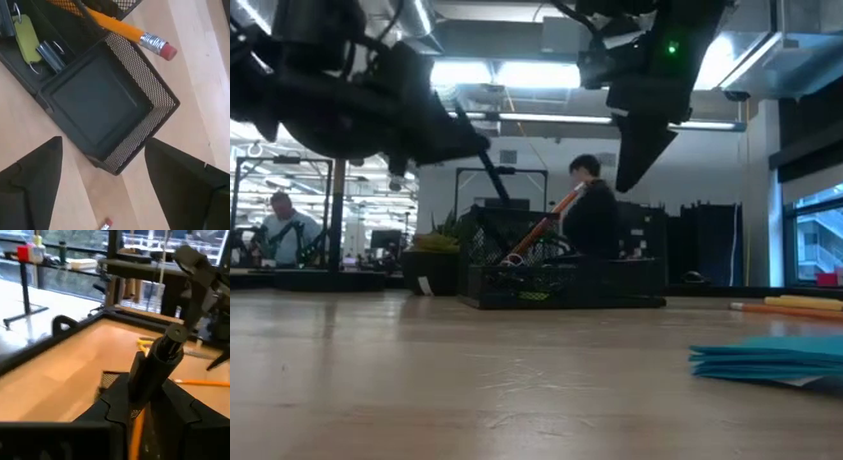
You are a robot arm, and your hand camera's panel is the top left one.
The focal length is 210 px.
Operator: I'm trying to aim at the yellow block located at (27, 38) — tell me the sideways and up/down shift.
Robot: Left 7.0 cm, up 5.3 cm
Operator: which direction should the robot hand go, and how much, to face the orange pencil located at (107, 22) straight on
Robot: Right 0.3 cm, up 6.4 cm
Operator: From where this photo was taken, how far away is the orange pencil located at (107, 22)?
Robot: Approximately 14.1 cm
Operator: Estimate how much forward motion is left before the fingertips draw even with the yellow block located at (27, 38).
Robot: Approximately 12.4 cm
